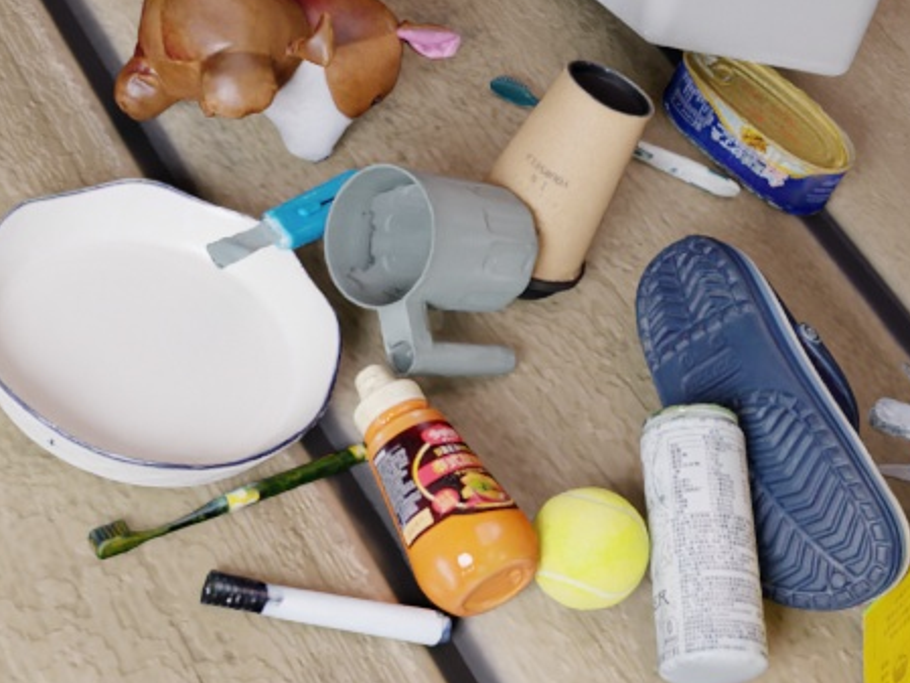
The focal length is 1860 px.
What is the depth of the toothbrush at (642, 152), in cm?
130.5
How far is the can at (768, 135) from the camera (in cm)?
133.7
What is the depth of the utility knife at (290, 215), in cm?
108.1
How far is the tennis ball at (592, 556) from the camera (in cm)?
100.0
